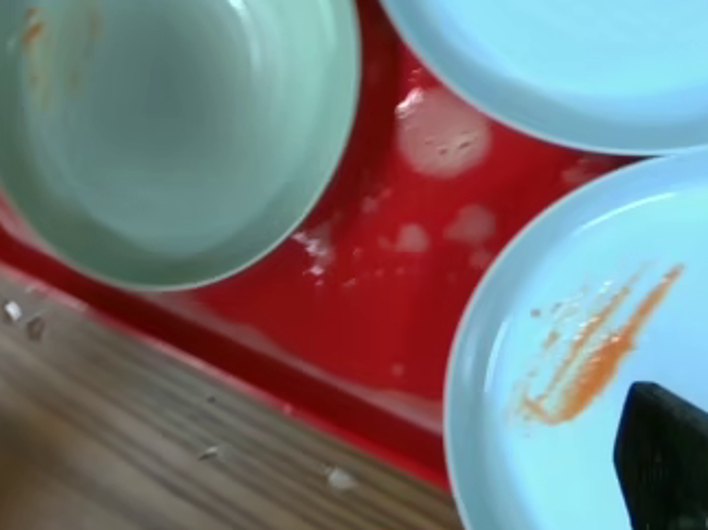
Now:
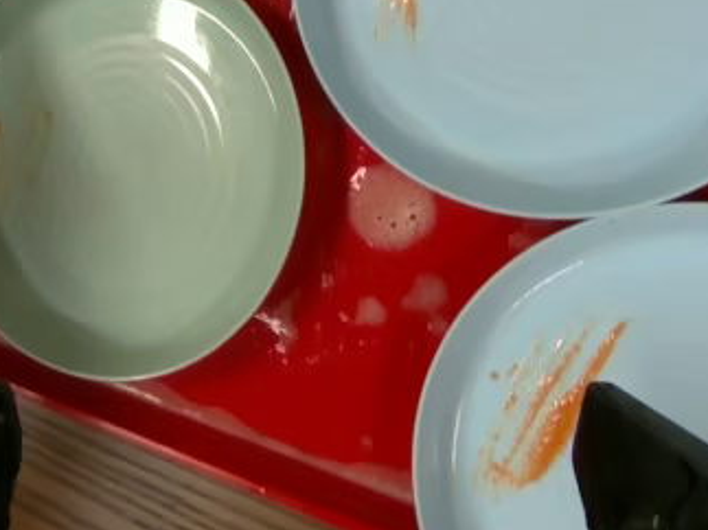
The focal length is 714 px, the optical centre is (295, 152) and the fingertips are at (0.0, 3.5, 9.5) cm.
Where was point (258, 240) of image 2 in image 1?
[300, 160]
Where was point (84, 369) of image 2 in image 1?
[117, 276]
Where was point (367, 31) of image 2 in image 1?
out of view
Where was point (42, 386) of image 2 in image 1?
[76, 291]
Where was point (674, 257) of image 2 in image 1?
out of view
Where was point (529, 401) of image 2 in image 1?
[570, 340]
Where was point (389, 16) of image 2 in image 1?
out of view
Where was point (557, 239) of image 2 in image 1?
[614, 178]
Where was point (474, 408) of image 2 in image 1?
[512, 344]
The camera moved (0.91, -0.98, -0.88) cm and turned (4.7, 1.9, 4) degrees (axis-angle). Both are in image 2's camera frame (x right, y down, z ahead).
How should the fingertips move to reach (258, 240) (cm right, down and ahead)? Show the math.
Match in image 1: (300, 160)
Lens distortion: small
With the camera's turn undone = (300, 160) rotated by (-4.7, -1.9, -4) degrees = (279, 219)
Parallax in x = 279 - 258 = 21 px
Pixels from centre = 279 - 295 = -16 px
Depth = (focal length · move right - pixels from centre · move ahead) / parallax = (714 · 0.91 - (-16) · (-0.88)) / 21 = (649.74 - 14.08) / 21 = 635.66 / 21 = 30.3 cm
Right of the camera = (x - centre x) · depth / focal length = (258 - 295) · 30.3 / 714 = -1.6 cm
Down from the camera = (y - centre y) · depth / focal length = (240 - 152) · 30.3 / 714 = 3.7 cm
From the fingertips = (right, down, depth) - fingertips = (-1.6, 3.7, 30.3) - (0.0, 3.5, 9.5) = (-1.6, 0.2, 20.8) cm
If I closed now, would that point be between the fingertips? no
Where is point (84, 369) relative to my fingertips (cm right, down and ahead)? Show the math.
Match in image 1: (117, 276)
Lens distortion: small
With the camera's turn undone = (117, 276) rotated by (-4.7, -1.9, -4) degrees = (99, 352)
Parallax in y = 352 - 369 = -17 px
Pixels from centre = 352 - 152 = 200 px
Depth = (focal length · move down - pixels from centre · move ahead) / parallax = (714 · (-0.98) - 200 · (-0.88)) / (-17) = (-699.72 - (-176)) / (-17) = -523.72 / (-17) = 30.8 cm
Right of the camera = (x - centre x) · depth / focal length = (84 - 295) · 30.8 / 714 = -9.1 cm
Down from the camera = (y - centre y) · depth / focal length = (369 - 152) · 30.8 / 714 = 9.4 cm
From the fingertips = (right, down, depth) - fingertips = (-9.1, 9.4, 30.8) - (0.0, 3.5, 9.5) = (-9.1, 5.9, 21.3) cm
If I closed now, would that point be between the fingertips? no
